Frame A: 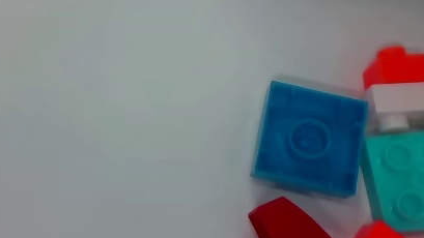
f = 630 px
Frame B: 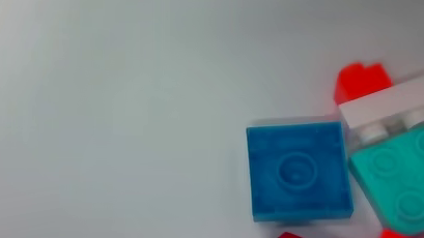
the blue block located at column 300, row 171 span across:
32 mm
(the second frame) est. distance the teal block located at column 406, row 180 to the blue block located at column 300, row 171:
33 mm
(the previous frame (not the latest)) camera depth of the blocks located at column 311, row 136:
204 mm
